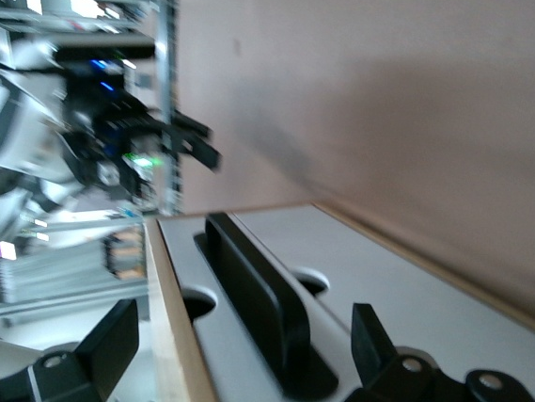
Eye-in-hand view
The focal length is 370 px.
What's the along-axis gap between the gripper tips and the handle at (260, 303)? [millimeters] 23 millimeters ahead.
